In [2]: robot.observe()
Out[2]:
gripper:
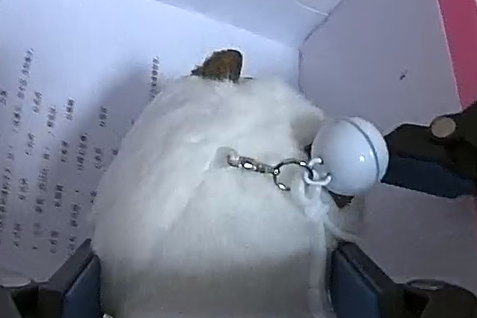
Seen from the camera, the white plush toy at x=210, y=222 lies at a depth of 0.14 metres.
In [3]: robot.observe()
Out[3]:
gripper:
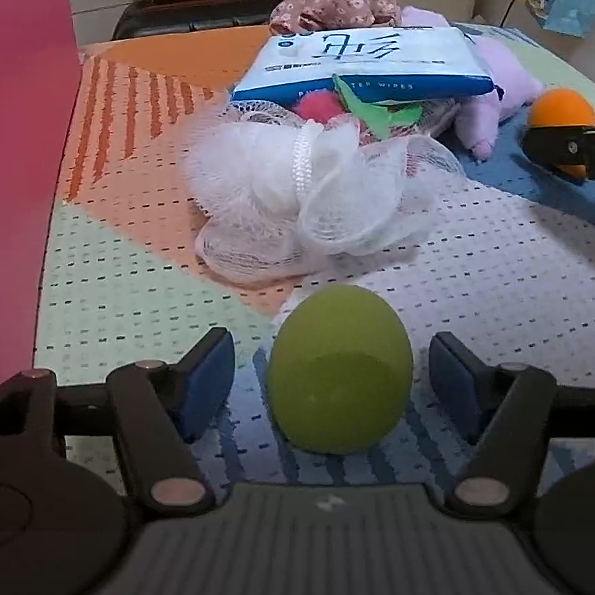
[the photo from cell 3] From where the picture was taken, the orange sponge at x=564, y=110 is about 0.25 metres away.
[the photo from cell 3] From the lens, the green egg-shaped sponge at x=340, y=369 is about 0.13 metres away.
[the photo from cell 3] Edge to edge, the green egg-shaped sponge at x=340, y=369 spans 0.04 metres.
